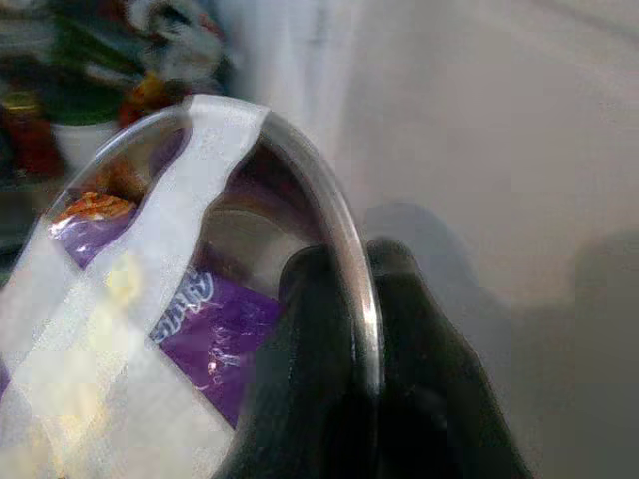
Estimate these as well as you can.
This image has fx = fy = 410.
For pixel (x=250, y=224) versus pixel (x=147, y=458), closer to the camera is pixel (x=147, y=458).
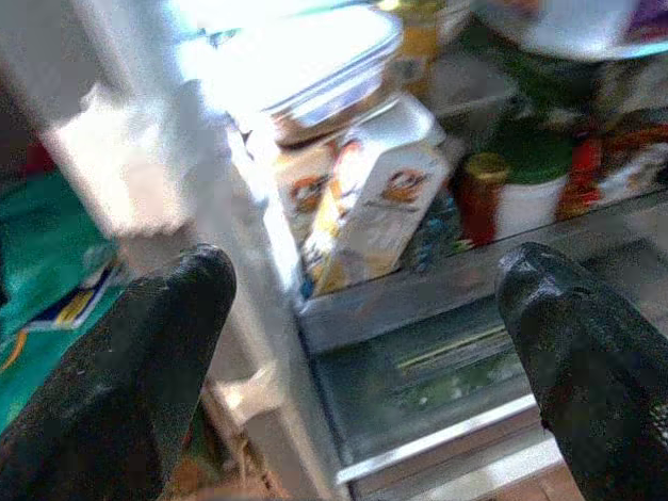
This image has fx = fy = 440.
For pixel (x=524, y=454) versus pixel (x=509, y=374), closer to the camera is pixel (x=509, y=374).
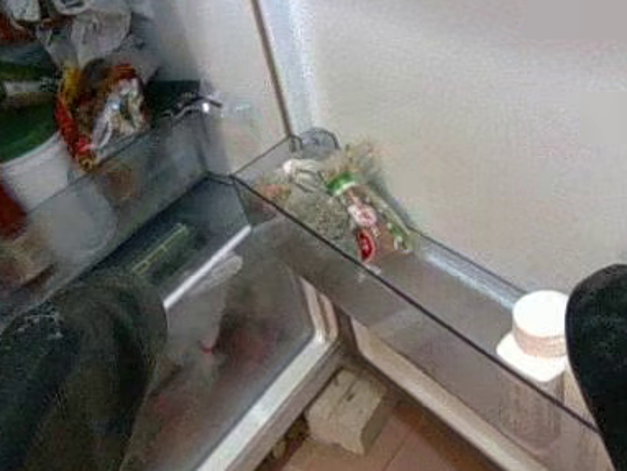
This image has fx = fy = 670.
For pixel (x=366, y=393) versus pixel (x=99, y=46), closer to the camera is pixel (x=99, y=46).
